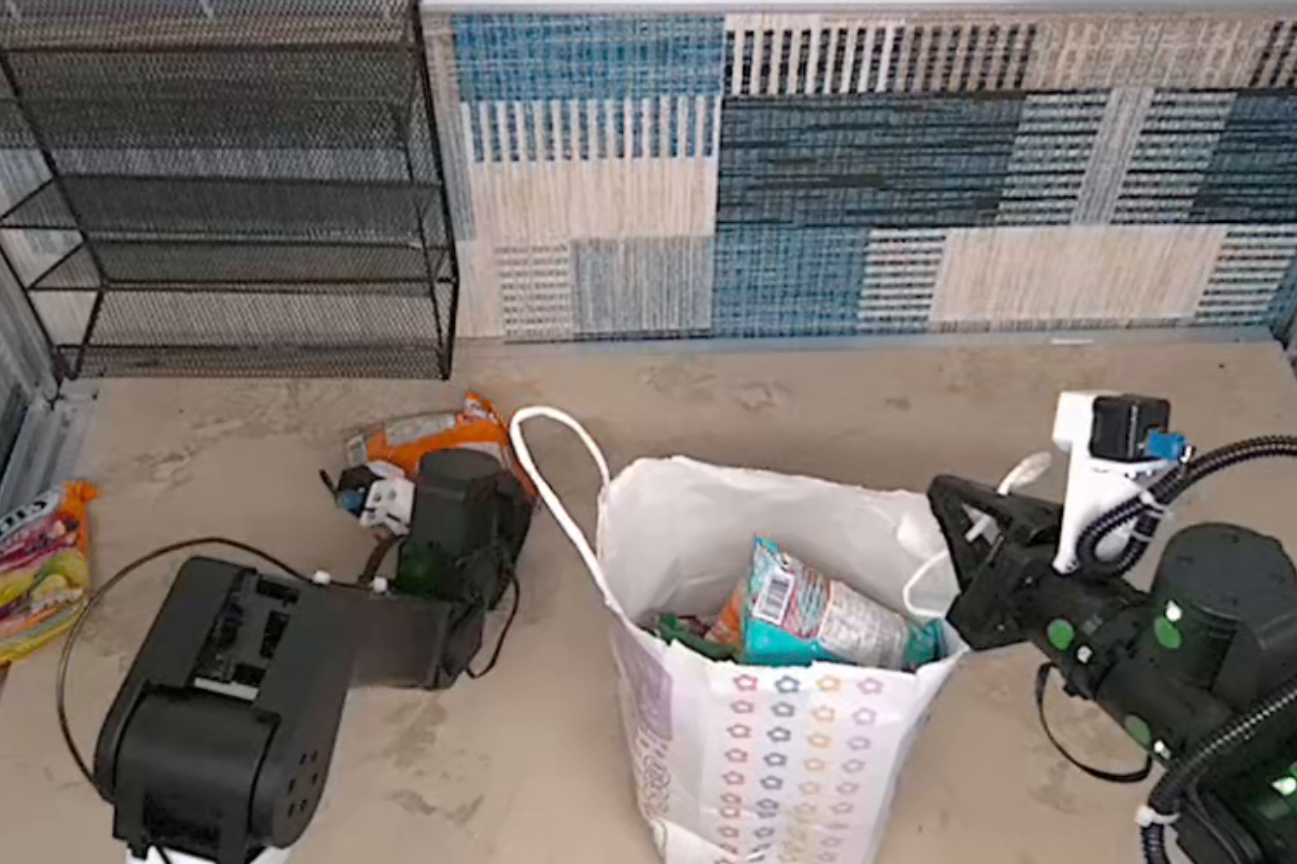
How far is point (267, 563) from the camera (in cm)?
64.2
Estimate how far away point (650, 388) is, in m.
1.21
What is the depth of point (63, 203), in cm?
110.2
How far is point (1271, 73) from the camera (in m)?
1.08
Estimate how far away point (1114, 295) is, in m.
1.26
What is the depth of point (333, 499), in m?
1.00
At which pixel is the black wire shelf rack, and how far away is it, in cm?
(182, 182), 113.2 cm
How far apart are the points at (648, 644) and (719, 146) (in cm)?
54.8
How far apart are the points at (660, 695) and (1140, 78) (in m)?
0.70
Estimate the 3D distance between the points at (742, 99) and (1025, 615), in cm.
56.8
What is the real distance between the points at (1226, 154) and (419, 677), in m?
0.84
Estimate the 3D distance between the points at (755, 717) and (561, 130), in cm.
57.7
